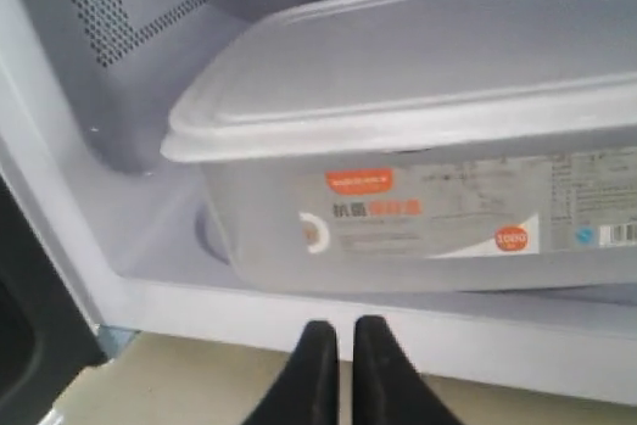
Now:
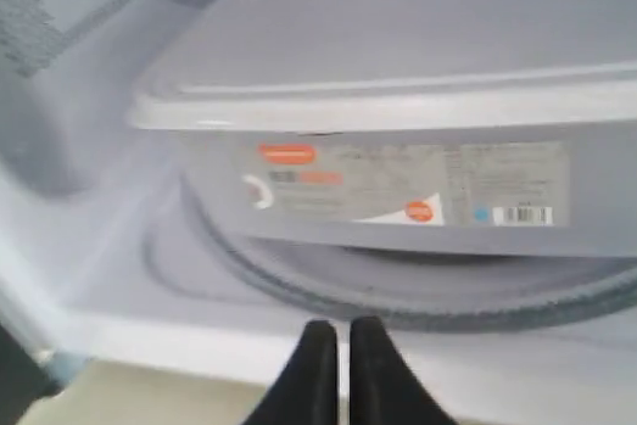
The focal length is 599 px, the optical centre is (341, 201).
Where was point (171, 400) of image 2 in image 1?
[214, 376]
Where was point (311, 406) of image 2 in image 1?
on the gripper
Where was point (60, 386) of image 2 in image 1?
[107, 357]
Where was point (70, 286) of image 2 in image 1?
[128, 255]
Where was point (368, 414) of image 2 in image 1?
on the gripper
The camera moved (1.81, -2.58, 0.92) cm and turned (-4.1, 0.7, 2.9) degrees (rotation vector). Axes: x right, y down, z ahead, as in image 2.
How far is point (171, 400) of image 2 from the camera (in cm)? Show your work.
Same point in image 1: (214, 376)
Lens distortion: small
With the camera's turn undone = (214, 376) rotated by (4.1, -0.7, -2.9) degrees = (217, 337)
Shift in y = 337 − 400 = -63 px
Pixels from centre = 337 − 201 = 136 px
Depth = (focal length × move down − pixels from centre × move ahead) ÷ shift = (599 × (-2.58) − 136 × 0.92) ÷ (-63) = (-1545.42 − 125.12) ÷ (-63) = -1670.54 ÷ (-63) = 26.5 cm
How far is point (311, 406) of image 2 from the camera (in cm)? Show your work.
Same point in image 1: it moves with the camera, so can't triangulate
Estimated depth ≈ 8.3 cm
